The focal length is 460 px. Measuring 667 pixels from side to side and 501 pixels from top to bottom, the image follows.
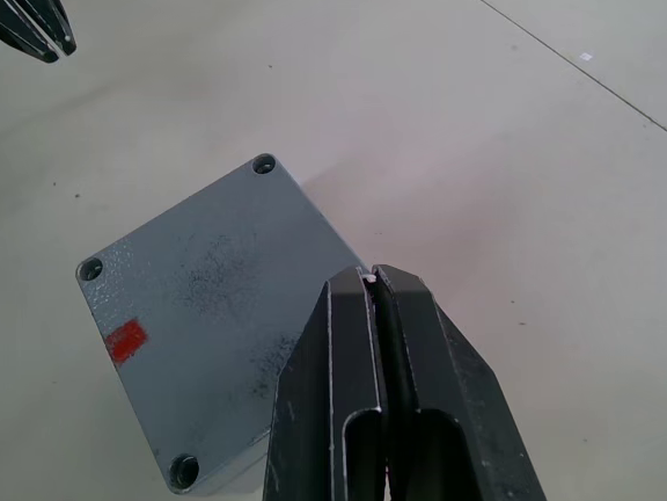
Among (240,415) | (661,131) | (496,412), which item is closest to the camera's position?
(496,412)

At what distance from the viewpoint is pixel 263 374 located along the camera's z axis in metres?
0.112

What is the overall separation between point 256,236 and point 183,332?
3.4cm

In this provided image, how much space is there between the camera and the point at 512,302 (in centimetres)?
17.4

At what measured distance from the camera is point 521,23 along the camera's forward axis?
24.7cm

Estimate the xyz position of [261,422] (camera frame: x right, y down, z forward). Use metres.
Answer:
(-0.017, 0.040, 0.107)

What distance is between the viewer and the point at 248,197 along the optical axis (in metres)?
0.144

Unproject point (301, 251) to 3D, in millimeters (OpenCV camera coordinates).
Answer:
(-9, 0, 132)

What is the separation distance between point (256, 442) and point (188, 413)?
19 mm

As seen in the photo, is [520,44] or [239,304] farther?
[520,44]

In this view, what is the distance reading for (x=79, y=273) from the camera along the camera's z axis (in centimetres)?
13.9

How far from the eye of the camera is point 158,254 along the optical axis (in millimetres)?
138

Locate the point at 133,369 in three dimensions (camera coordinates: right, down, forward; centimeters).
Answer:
(-5.2, 3.1, 11.9)

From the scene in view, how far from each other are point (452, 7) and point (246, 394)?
25.0 centimetres

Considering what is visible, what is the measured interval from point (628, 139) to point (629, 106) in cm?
2.1

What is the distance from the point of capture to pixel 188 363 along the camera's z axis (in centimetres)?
11.7

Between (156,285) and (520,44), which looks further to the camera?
(520,44)

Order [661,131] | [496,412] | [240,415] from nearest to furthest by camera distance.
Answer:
[496,412], [240,415], [661,131]

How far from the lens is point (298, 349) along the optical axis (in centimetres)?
7.1

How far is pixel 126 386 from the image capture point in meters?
0.116

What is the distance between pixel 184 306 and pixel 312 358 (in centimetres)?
7.1

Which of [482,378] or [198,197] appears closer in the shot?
[482,378]

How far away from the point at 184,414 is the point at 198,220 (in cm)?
5.8
